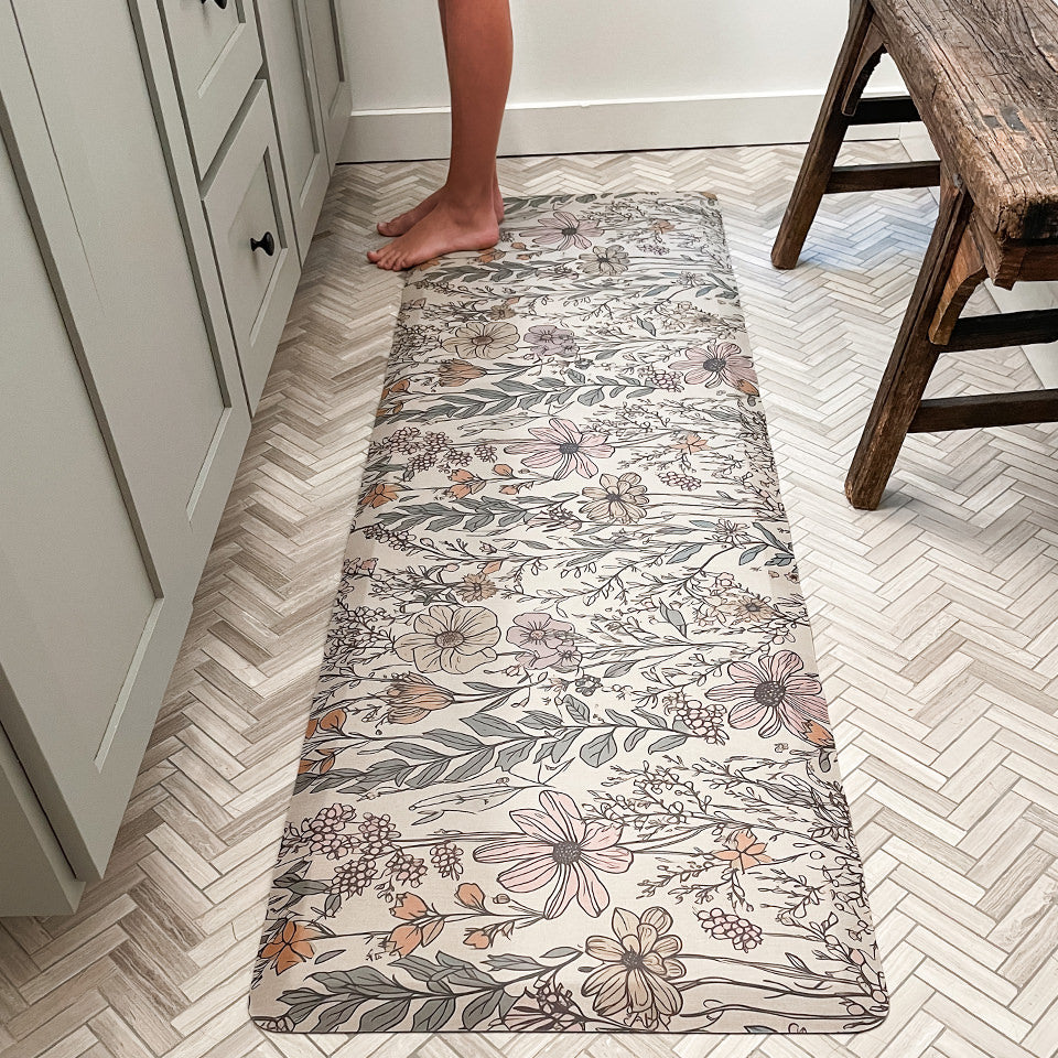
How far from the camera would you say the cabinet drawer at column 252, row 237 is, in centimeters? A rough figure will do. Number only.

219

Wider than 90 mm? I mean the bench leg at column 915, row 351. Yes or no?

No

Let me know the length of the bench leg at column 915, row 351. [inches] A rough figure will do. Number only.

17

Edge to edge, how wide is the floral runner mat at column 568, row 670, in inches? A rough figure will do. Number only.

23

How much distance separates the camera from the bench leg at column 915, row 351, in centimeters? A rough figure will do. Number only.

209

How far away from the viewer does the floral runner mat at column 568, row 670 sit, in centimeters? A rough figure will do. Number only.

200

